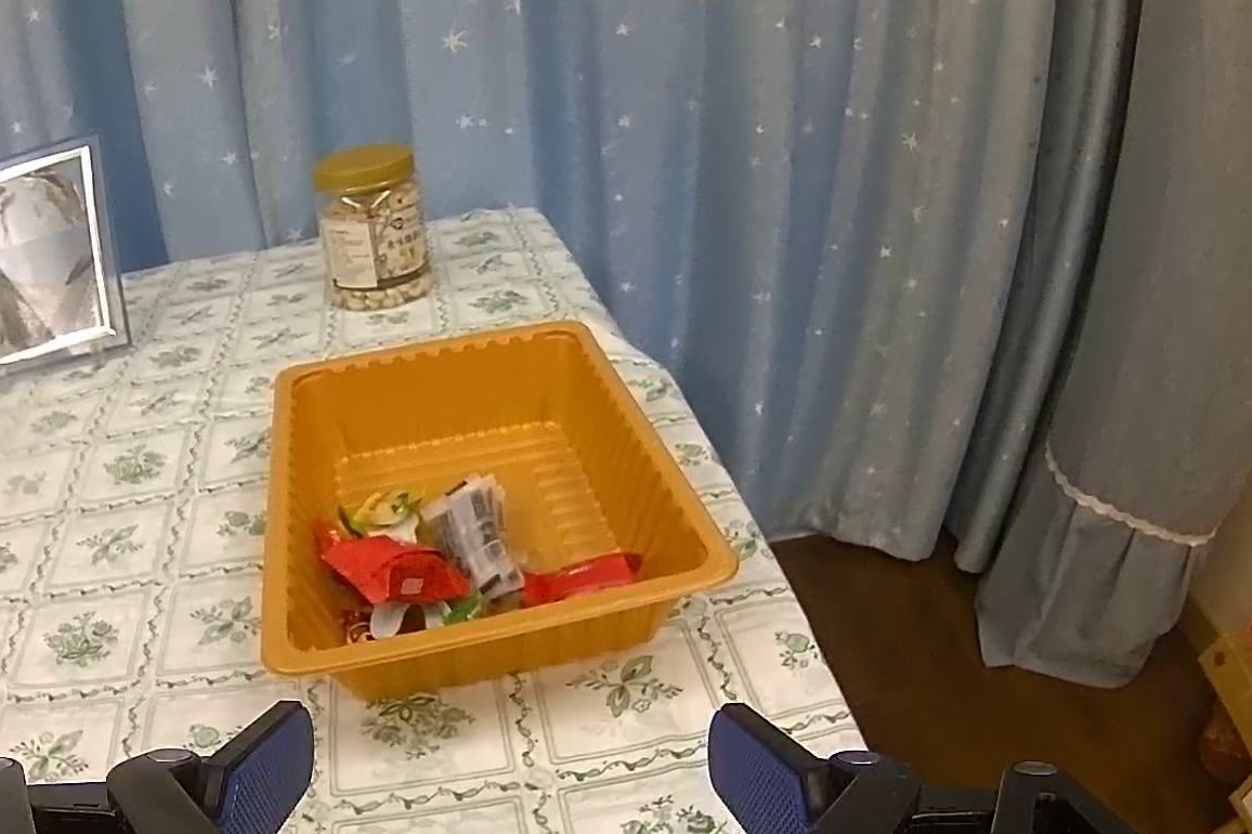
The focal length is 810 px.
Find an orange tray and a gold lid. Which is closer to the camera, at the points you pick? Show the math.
Orange tray: at (527, 405), depth ≈ 56.2 cm
Gold lid: at (372, 166), depth ≈ 66.5 cm
Compare the depths: 56.2 < 66.5
Closer to the camera: orange tray
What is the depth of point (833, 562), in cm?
150.0
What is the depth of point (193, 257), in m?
0.901
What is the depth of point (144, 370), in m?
0.675
